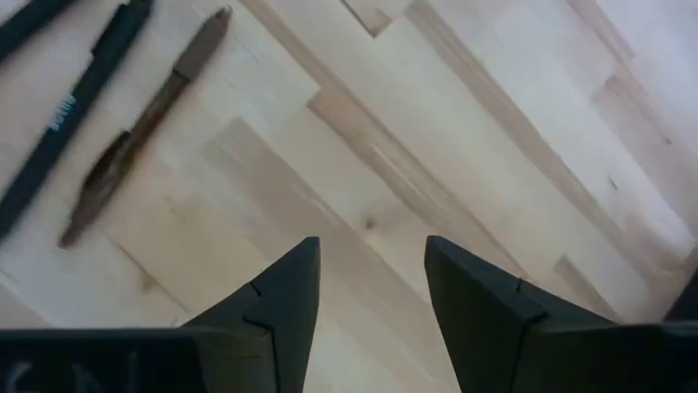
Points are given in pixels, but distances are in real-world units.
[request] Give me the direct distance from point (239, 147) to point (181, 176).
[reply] 3.3 cm
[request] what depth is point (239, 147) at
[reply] 19.4 cm
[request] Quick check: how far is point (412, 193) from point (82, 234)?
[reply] 17.9 cm
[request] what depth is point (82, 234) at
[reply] 17.6 cm
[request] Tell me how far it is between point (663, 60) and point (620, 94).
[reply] 4.9 cm
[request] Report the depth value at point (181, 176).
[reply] 18.7 cm
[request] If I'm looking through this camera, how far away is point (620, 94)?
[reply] 25.0 cm
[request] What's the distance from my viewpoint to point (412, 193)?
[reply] 21.7 cm
